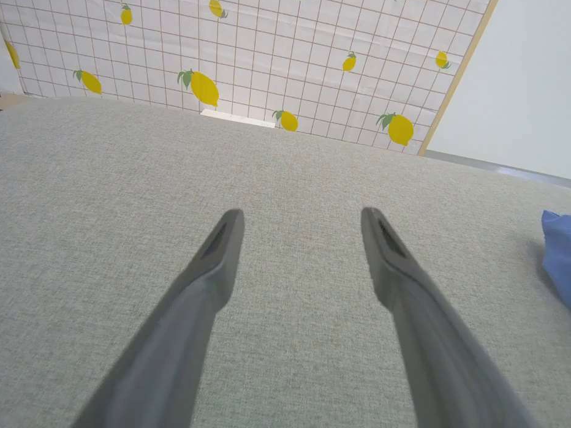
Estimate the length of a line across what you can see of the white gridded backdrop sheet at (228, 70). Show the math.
True span ≈ 124.6 cm
Edge pixels: (18, 70), (457, 70)
Span in the image = 457 − 18 = 439 px
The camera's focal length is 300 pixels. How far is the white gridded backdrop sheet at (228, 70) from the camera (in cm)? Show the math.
Distance from the camera = focal length × true span ÷ span in the image = 300 × 124.6 ÷ 439 = 85.1 cm
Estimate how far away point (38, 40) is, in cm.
78.8
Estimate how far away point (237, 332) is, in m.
0.163
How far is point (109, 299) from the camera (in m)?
0.165
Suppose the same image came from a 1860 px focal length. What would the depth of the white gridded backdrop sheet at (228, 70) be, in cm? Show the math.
Distance from the camera = focal length × true span ÷ span in the image = 1860 × 124.6 ÷ 439 = 527.9 cm
